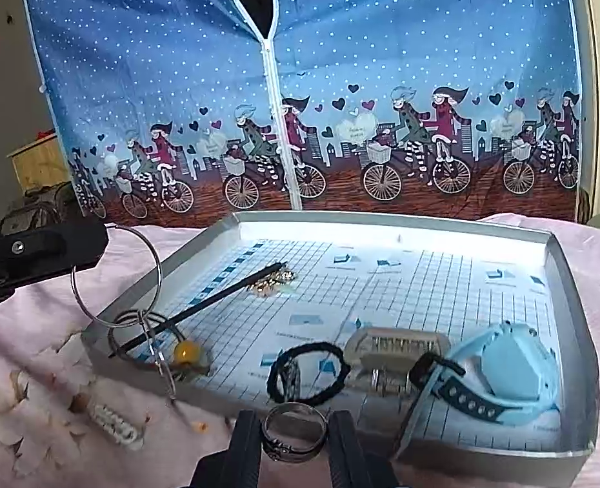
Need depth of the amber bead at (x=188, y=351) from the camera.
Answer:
25.3 centimetres
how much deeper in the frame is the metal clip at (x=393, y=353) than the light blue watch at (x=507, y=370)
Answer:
3.1 centimetres
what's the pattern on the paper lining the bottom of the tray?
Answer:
it's white with a grid of lines and some blue shapes printed on it.
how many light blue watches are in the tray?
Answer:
just one
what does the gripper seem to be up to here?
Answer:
it seems to be moving a ring-shaped piece of jewelry into or out of the tray of small accessories.
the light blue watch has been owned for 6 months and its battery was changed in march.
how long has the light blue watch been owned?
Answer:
6 months
